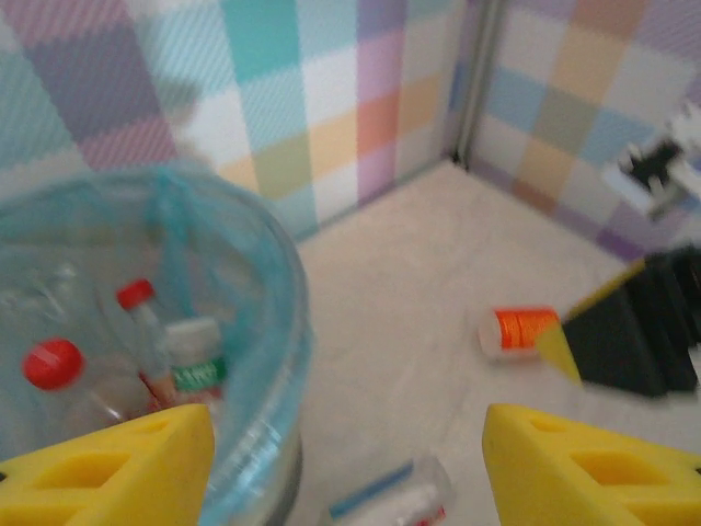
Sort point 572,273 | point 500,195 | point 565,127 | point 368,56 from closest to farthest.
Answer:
point 368,56
point 572,273
point 565,127
point 500,195

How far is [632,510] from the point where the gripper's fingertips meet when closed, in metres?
0.052

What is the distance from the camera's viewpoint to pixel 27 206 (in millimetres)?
308

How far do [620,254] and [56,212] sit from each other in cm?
77.0

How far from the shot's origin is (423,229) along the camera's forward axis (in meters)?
0.680

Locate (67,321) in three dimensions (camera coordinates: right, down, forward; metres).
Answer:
(-0.223, 0.046, 0.344)

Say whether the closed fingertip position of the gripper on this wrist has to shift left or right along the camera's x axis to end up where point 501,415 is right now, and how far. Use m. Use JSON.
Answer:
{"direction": "right", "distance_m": 0.030}

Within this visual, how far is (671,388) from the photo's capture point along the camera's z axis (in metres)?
0.200

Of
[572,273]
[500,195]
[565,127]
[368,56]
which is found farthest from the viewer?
[500,195]

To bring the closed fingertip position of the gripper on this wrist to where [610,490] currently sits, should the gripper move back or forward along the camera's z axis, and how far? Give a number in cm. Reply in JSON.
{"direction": "back", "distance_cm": 3.5}

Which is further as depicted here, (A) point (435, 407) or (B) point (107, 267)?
(A) point (435, 407)

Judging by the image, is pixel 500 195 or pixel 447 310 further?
pixel 500 195

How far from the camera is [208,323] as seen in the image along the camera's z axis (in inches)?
12.95

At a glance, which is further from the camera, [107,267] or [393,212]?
[393,212]

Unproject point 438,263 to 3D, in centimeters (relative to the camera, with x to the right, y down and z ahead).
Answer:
(13.9, -0.1, 63.3)

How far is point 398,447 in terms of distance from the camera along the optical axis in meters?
0.460

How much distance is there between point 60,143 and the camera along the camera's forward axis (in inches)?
15.48

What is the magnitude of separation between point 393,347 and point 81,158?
15.73 inches

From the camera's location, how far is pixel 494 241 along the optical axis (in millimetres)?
661

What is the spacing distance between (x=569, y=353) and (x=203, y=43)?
42.2 centimetres

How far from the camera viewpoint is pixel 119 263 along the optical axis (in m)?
0.366

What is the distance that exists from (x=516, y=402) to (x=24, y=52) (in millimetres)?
578

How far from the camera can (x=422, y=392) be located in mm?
501

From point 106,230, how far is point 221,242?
108 millimetres

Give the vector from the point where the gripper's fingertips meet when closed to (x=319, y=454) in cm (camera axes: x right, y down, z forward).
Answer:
(-2.7, 16.7, 36.3)

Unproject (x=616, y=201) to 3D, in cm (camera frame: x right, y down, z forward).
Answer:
(42.3, -9.8, 66.3)

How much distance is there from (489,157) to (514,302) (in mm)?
346
